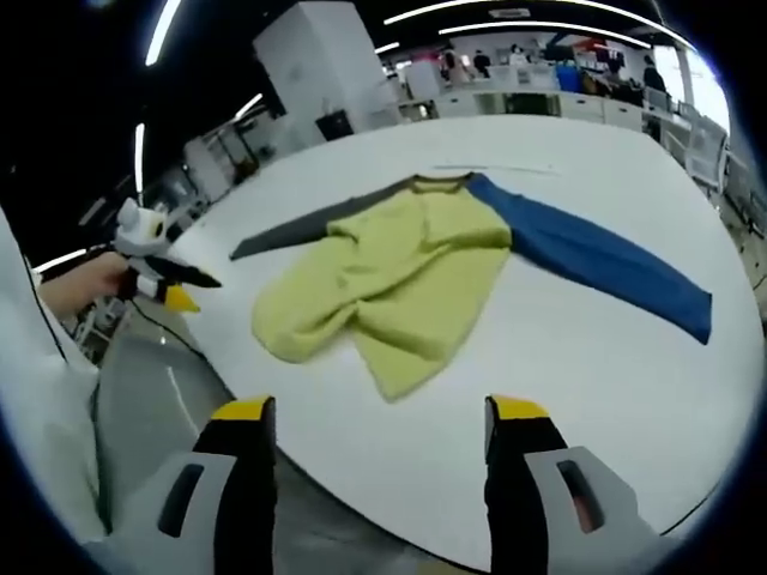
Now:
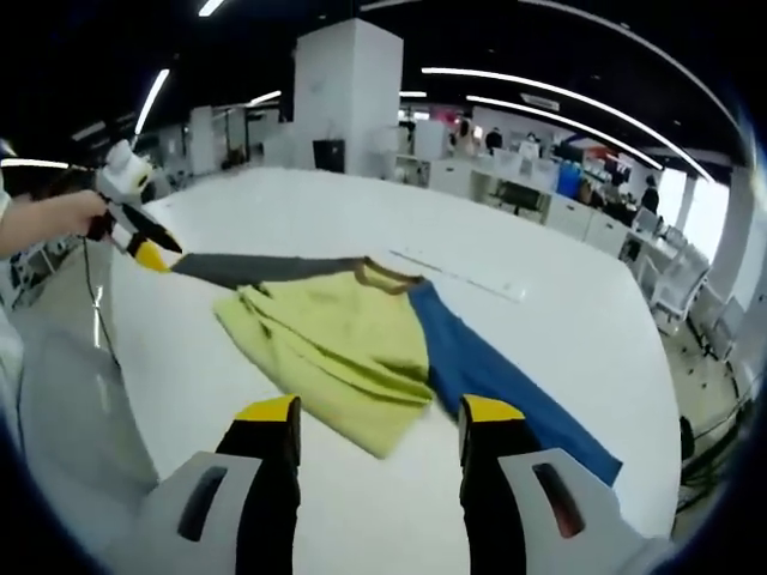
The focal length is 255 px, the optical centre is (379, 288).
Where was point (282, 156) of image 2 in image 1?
[290, 146]
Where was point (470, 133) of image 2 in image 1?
[458, 63]
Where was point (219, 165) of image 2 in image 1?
[233, 182]
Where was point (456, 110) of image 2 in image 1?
[434, 48]
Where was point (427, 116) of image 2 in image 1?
[409, 63]
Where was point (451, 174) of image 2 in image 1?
[456, 104]
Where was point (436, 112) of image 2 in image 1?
[417, 55]
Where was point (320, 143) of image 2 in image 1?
[322, 120]
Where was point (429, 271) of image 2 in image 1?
[476, 169]
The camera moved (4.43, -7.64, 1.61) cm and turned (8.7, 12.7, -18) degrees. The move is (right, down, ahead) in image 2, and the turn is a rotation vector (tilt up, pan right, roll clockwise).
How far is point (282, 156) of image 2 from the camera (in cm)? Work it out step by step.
Match in image 1: (290, 146)
Lens distortion: too large to triangulate
Depth by eye ≈ 319.6 cm
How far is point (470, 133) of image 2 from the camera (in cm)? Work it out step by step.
Match in image 1: (458, 63)
Lens distortion: too large to triangulate
Depth by eye ≈ 366.6 cm
